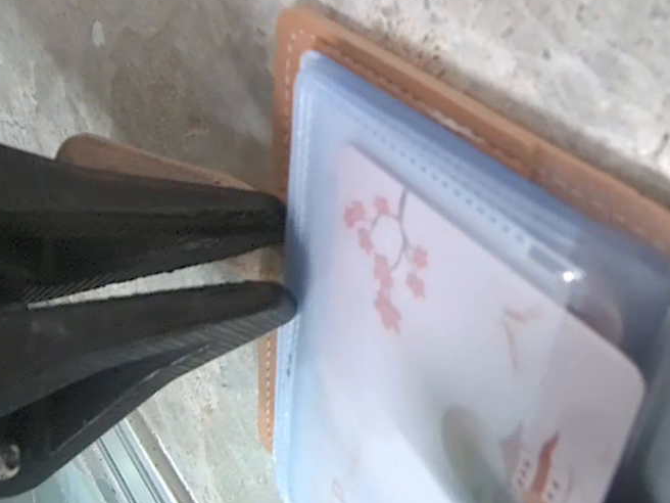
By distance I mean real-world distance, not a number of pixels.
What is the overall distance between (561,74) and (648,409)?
42 mm

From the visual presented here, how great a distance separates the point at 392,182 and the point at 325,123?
0.062 feet

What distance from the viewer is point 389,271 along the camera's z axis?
119 mm

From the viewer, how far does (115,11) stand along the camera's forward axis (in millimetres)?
187

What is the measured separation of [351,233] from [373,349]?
0.067 feet

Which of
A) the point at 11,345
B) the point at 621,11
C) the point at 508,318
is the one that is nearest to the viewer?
the point at 621,11

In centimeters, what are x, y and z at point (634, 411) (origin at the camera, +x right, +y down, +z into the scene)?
(3.8, 1.9, 8.5)

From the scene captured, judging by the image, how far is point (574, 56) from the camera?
8.1 centimetres

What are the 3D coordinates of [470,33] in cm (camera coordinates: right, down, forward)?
(2.0, -2.9, 9.4)

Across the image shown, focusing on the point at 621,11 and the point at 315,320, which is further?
the point at 315,320

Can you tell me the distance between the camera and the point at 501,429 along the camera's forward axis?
106 mm

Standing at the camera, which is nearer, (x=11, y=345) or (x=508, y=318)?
(x=508, y=318)

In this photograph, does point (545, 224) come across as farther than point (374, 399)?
No

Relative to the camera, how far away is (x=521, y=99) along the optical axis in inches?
3.56

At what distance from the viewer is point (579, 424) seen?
0.092 meters

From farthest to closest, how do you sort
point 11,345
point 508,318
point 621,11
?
point 11,345, point 508,318, point 621,11

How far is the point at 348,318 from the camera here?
13.3 centimetres

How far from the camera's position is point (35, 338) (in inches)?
5.15

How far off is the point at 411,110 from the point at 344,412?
0.062 m

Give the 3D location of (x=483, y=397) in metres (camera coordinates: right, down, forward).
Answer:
(0.024, 0.021, 0.107)

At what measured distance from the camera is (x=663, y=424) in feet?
0.278

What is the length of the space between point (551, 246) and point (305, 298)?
0.216 ft
